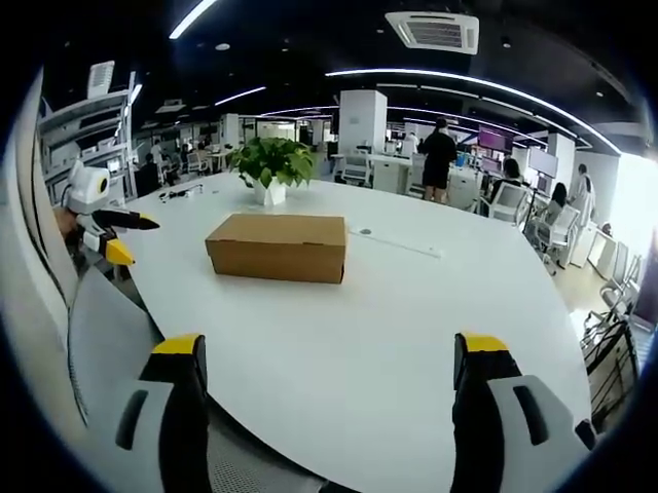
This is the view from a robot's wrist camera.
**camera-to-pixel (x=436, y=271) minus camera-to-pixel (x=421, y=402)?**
0.279 meters.

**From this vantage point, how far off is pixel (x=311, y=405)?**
0.215 meters.

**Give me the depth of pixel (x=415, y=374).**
0.251 meters.

